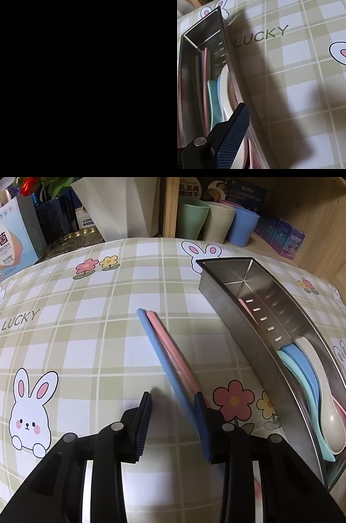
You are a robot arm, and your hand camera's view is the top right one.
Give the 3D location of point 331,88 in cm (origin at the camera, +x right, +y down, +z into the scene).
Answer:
(7.4, 0.5, 17.7)

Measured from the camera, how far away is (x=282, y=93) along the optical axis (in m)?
0.20

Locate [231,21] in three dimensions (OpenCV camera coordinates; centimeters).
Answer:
(-6.1, -11.8, 32.1)

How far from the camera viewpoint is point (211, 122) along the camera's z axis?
0.651 ft

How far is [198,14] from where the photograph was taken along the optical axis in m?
0.39

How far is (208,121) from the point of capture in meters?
0.22

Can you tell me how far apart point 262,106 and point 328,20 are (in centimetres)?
14.7

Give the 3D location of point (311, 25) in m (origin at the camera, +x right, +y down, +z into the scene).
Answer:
(0.069, -0.082, 0.229)

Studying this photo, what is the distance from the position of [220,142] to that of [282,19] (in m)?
0.23

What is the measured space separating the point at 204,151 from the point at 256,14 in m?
0.27

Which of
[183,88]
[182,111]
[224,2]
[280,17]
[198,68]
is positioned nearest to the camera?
[182,111]

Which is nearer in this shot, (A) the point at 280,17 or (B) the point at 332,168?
(B) the point at 332,168

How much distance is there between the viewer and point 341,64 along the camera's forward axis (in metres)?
0.18

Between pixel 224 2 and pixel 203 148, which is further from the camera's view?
pixel 224 2

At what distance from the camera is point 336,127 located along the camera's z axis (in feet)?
0.51

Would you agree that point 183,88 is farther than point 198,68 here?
No

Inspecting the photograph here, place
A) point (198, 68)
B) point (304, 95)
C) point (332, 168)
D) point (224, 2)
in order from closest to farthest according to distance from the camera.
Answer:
point (332, 168)
point (304, 95)
point (198, 68)
point (224, 2)

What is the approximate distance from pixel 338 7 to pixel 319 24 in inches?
1.77

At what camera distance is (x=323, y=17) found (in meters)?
0.23

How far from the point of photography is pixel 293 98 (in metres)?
0.19

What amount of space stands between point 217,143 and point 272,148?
0.11 meters

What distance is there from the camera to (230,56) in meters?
0.21
